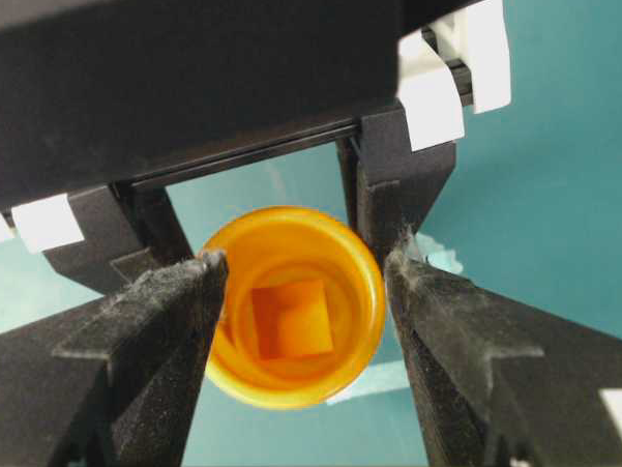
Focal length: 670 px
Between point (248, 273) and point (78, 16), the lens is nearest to point (78, 16).
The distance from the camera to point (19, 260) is 0.331 m.
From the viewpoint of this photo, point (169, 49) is 0.069 m away.
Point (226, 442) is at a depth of 0.298 m.
